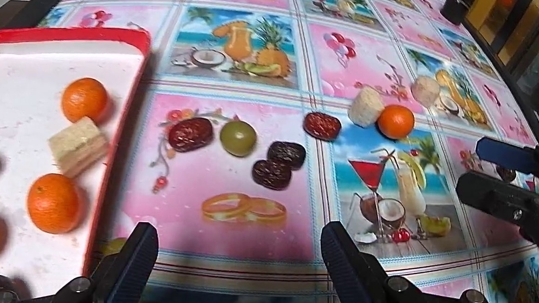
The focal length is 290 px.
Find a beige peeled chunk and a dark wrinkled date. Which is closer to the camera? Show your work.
Beige peeled chunk: pixel (78, 145), depth ≈ 15.9 cm
Dark wrinkled date: pixel (189, 134), depth ≈ 19.2 cm
Comparison: 15.9 < 19.2
Closer: beige peeled chunk
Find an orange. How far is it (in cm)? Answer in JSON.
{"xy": [54, 206], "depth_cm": 13.3}
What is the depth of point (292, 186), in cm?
19.7
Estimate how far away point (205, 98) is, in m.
0.234
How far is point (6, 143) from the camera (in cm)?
17.5
